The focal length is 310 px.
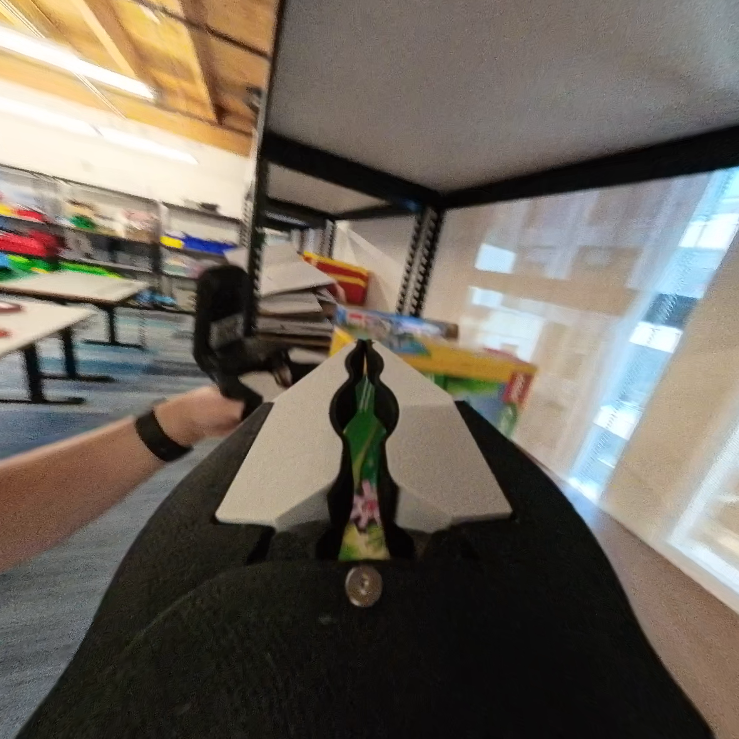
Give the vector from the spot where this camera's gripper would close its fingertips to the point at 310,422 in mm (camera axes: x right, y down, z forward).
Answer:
(-15, 28, -65)

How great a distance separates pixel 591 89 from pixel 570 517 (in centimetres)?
59.6

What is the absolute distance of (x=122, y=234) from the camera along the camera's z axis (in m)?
4.94

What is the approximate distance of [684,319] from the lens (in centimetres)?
47.6

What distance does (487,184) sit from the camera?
866 mm

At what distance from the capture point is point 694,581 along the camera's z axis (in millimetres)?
436

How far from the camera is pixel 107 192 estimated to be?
4981mm

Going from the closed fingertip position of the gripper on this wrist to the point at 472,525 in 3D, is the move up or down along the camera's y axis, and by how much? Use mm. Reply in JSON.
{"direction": "down", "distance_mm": 45}

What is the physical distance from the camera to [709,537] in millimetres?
433

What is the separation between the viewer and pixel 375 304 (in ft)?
5.24

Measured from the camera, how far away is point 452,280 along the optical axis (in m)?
1.02

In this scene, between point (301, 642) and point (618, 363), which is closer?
point (301, 642)

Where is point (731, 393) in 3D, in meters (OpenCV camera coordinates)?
(0.495, 0.032, 0.425)

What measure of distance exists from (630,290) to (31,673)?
6.673ft

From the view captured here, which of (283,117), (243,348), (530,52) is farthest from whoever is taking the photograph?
(283,117)

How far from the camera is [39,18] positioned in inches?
143.95

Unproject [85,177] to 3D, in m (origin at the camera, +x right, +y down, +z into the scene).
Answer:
(-4.566, -3.082, 4.980)

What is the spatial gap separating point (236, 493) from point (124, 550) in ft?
6.61

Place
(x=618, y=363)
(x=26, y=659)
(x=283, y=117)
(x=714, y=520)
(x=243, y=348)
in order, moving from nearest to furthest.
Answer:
(x=243, y=348)
(x=714, y=520)
(x=618, y=363)
(x=283, y=117)
(x=26, y=659)

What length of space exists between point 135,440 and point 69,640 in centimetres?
148.8

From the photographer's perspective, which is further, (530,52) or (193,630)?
(530,52)

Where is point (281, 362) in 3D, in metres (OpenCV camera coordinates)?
(-0.093, -0.007, 0.326)

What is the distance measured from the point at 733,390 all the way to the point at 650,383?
94 mm

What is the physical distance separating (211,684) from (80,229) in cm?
667.7

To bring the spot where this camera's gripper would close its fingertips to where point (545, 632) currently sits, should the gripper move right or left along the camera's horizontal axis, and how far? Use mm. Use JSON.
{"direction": "right", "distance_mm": 27}

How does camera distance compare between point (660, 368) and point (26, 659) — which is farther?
point (26, 659)

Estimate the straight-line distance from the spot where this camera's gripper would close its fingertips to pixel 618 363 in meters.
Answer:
0.60
